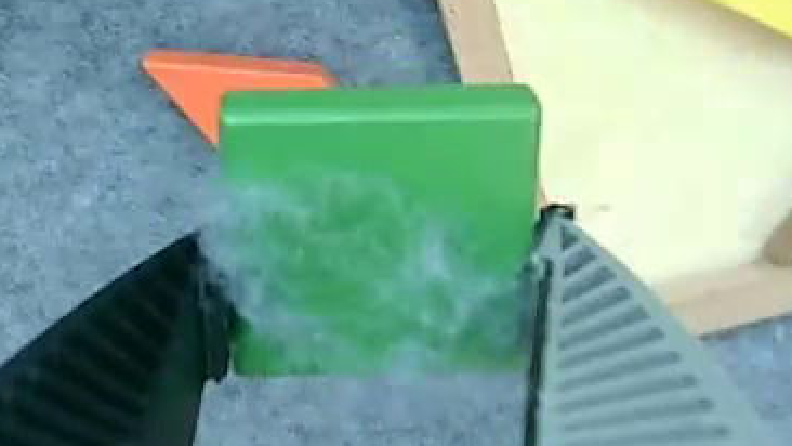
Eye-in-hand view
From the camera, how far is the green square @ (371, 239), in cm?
11.4 centimeters.
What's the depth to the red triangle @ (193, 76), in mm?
179 millimeters.
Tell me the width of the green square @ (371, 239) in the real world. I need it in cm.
3.8 centimeters.
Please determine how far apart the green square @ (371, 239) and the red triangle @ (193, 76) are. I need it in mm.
73 millimeters.
